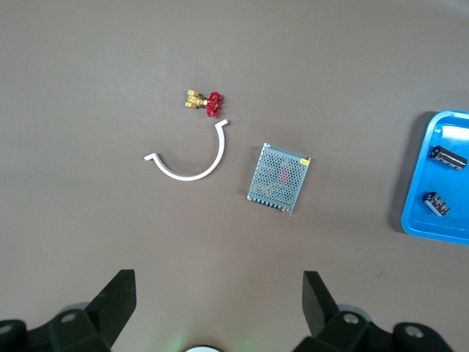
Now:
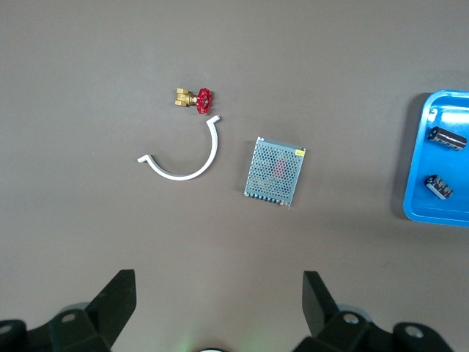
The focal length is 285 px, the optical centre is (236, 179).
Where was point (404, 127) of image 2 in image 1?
[408, 143]
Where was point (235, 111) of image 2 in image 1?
[244, 116]
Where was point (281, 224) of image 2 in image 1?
[281, 230]
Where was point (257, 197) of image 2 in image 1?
[260, 202]
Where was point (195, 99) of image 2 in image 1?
[205, 102]
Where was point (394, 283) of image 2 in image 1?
[387, 293]
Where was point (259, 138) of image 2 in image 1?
[265, 144]
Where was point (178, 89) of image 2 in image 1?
[189, 91]
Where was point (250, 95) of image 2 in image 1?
[259, 102]
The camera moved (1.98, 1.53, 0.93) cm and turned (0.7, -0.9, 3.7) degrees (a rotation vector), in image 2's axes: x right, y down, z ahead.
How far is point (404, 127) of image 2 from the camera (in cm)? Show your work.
In image 1: (408, 143)
Lens distortion: small
Corrected for the turn = (408, 143) rotated by (-0.7, 0.9, -3.7) degrees = (411, 135)
Shift in y = 135 − 127 = 8 px, too small to triangulate
Depth by eye ≈ 58.1 cm
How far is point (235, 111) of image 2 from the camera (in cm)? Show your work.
In image 1: (244, 116)
Lens distortion: small
Corrected for the turn = (244, 116) rotated by (-0.7, 0.9, -3.7) degrees = (244, 119)
Shift in x = 244 − 235 = 9 px, too small to triangulate
Depth by eye ≈ 60.2 cm
